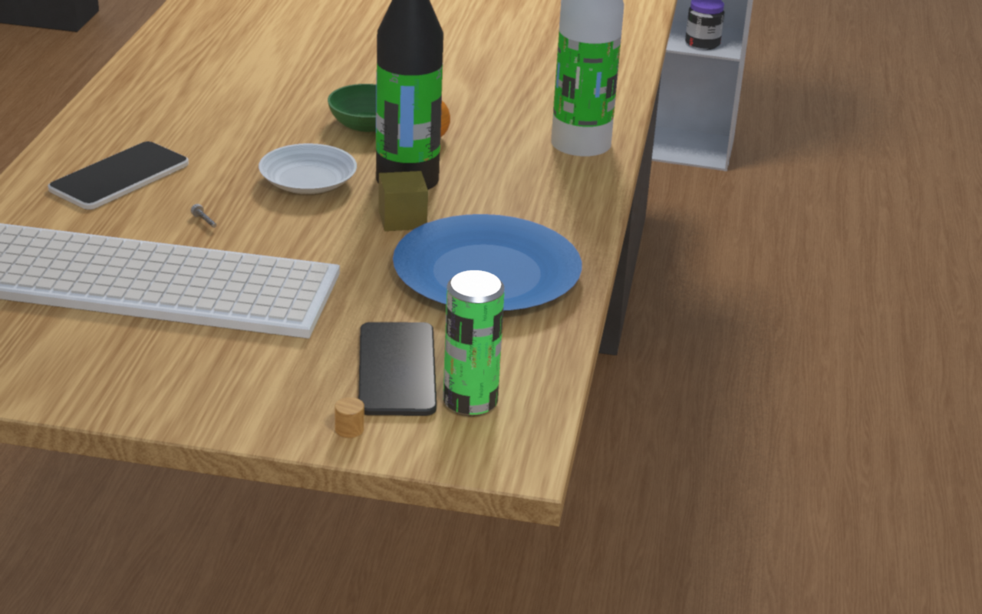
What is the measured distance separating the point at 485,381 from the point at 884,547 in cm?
125.3

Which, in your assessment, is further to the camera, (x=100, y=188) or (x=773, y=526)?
(x=773, y=526)

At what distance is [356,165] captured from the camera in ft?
6.313

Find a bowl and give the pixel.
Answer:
(308, 168)

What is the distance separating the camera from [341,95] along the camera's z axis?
2.079 m

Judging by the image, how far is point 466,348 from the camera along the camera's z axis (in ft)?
4.928

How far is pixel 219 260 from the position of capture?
5.704ft

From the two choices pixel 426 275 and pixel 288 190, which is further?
pixel 288 190

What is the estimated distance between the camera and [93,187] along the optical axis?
187.8 cm

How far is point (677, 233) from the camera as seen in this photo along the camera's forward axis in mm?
3390

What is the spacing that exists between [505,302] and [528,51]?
2.250 ft

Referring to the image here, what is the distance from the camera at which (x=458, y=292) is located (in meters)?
1.480

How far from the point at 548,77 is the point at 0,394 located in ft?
3.117

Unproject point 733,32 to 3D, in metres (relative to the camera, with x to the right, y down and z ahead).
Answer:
(0.540, -0.610, 3.625)

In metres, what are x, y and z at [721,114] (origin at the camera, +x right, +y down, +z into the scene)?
(0.532, -0.443, 3.759)

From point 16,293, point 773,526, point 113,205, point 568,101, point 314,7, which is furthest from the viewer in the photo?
point 773,526

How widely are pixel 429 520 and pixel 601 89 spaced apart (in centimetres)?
87.6

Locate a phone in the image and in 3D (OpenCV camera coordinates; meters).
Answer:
(397, 369), at (-0.091, 0.061, 1.593)

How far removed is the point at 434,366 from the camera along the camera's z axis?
5.257ft
